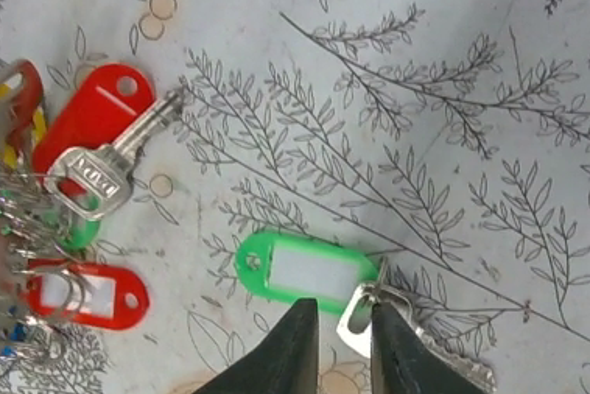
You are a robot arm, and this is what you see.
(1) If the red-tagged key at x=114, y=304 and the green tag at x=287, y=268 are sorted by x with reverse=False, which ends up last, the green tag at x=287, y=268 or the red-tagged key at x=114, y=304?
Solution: the green tag
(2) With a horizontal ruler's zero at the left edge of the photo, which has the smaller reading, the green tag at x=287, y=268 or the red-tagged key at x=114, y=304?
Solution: the red-tagged key
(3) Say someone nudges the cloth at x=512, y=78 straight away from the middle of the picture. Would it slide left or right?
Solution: right
